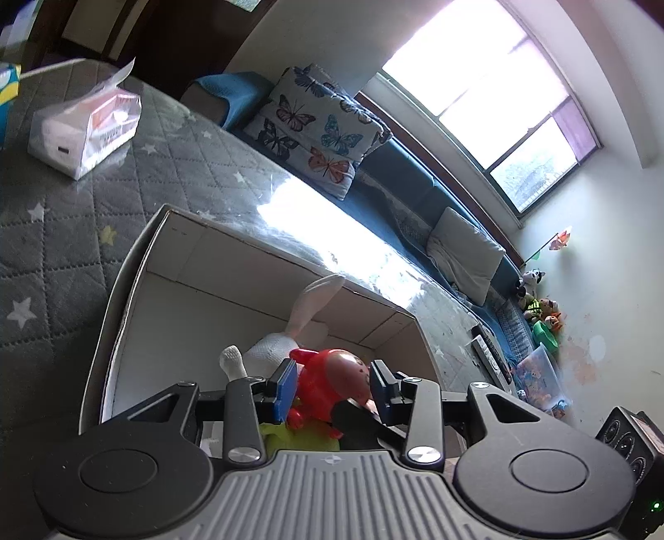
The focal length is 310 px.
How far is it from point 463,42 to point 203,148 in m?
2.646

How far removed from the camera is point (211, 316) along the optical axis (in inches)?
9.64

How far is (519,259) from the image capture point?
2.458 meters

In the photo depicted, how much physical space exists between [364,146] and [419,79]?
1281 millimetres

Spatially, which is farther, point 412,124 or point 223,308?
point 412,124

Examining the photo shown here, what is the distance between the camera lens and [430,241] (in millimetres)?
1939

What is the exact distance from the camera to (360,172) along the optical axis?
172.8cm

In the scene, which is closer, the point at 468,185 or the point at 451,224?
the point at 451,224

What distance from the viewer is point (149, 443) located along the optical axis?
2.24 inches

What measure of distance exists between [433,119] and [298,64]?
129.2 cm

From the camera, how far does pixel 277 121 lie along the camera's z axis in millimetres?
1316

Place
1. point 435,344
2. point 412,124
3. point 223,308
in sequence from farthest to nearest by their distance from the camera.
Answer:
1. point 412,124
2. point 435,344
3. point 223,308

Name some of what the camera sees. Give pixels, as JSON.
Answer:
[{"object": "white plush rabbit", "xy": [290, 332]}, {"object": "tissue pack", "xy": [86, 128]}, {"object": "open cardboard box", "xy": [137, 290]}]

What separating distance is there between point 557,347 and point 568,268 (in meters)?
0.689

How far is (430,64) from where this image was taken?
1.948m

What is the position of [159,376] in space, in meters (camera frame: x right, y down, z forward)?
(-0.121, 0.058, 0.182)

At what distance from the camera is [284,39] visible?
1346 mm

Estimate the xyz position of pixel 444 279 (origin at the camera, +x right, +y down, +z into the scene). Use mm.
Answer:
(685, -80, 1849)
